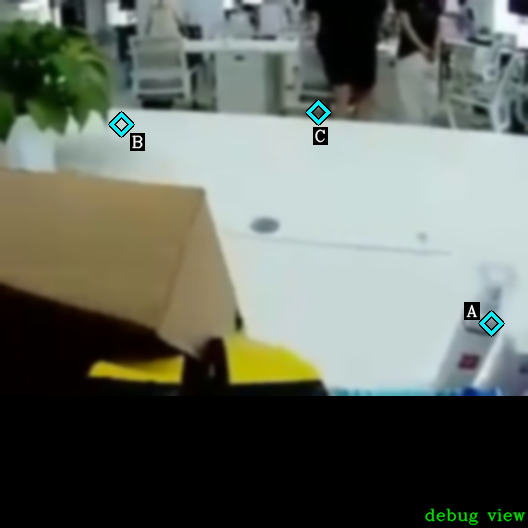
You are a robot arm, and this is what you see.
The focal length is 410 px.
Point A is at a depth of 24.5 cm.
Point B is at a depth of 101.8 cm.
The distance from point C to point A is 308.6 cm.
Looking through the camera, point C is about 322.2 cm away.
